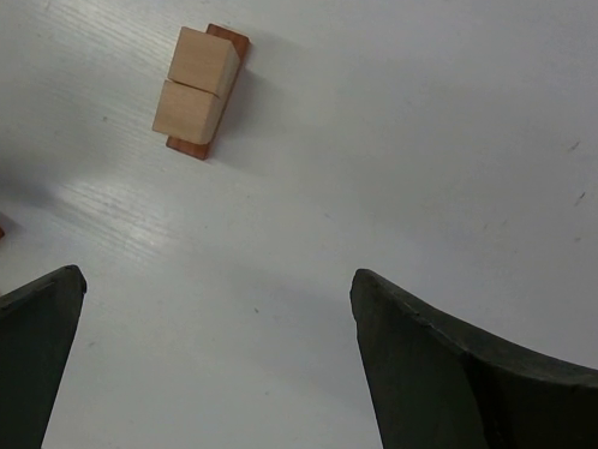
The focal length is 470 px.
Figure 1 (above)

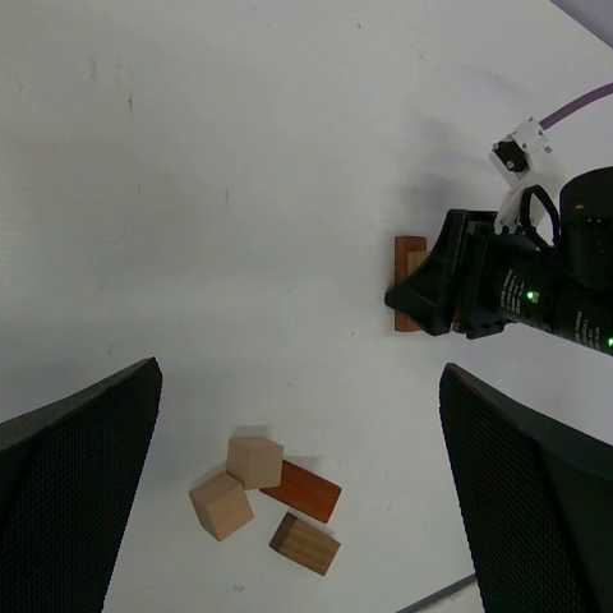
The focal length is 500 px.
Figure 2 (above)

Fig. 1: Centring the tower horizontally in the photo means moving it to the right.
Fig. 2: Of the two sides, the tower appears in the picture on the right.
